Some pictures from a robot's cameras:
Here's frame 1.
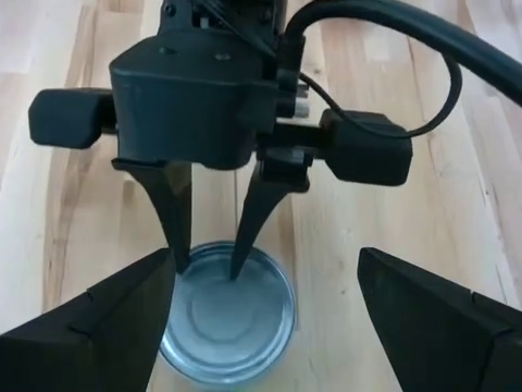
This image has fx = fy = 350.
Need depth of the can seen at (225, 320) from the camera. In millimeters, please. That's 210 millimeters.
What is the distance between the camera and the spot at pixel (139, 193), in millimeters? Close to 264 millimeters.
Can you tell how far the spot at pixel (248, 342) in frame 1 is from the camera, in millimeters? Around 206 millimeters.
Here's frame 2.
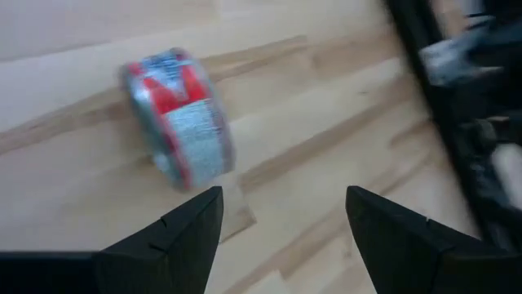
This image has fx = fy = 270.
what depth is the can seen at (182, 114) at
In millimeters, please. Somewhere near 130 millimeters.
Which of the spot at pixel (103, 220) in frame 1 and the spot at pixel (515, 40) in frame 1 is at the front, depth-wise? Closer: the spot at pixel (103, 220) in frame 1
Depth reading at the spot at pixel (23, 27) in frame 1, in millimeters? That's 299 millimeters.
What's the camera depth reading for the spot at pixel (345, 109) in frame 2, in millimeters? 288 millimeters from the camera.
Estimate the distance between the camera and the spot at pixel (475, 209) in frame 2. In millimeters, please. Close to 352 millimeters.
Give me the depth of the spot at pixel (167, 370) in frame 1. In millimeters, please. About 223 millimeters.
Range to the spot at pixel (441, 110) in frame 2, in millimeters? Close to 341 millimeters.
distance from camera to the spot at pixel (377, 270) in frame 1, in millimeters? About 98 millimeters from the camera.
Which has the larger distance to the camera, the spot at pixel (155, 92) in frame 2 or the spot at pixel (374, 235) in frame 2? That would be the spot at pixel (155, 92) in frame 2.
